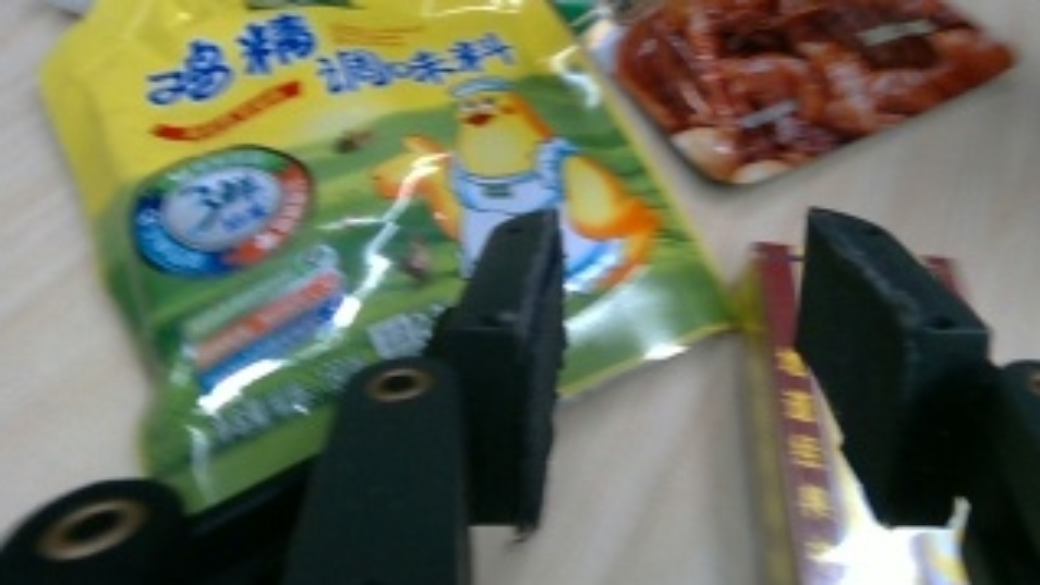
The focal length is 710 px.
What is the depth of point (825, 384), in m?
0.091
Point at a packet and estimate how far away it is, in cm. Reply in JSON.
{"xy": [325, 86], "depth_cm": 19.9}
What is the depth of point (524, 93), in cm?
21.5
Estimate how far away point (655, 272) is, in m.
0.189
